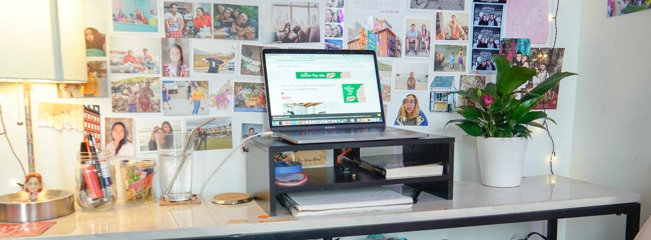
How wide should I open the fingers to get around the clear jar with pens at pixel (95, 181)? Around 0.08 m
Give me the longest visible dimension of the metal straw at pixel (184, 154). Around 0.20 m
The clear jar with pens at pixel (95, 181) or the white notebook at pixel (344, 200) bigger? The white notebook
